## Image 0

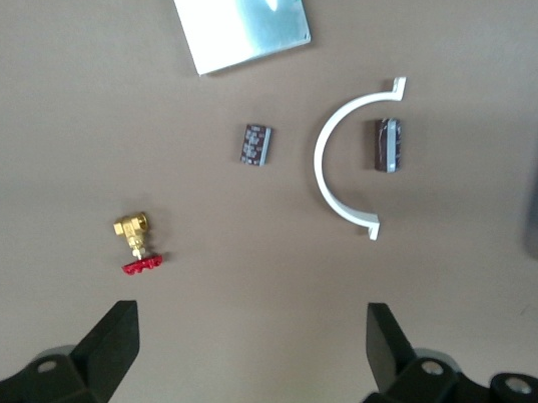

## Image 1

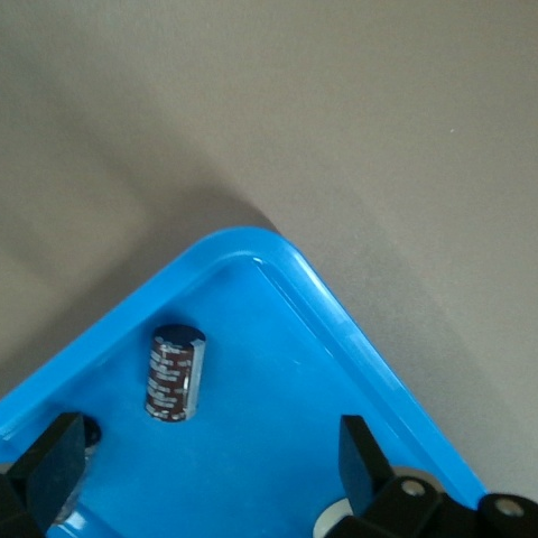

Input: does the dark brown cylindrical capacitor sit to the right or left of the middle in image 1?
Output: left
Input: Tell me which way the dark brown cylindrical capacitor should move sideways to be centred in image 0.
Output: left
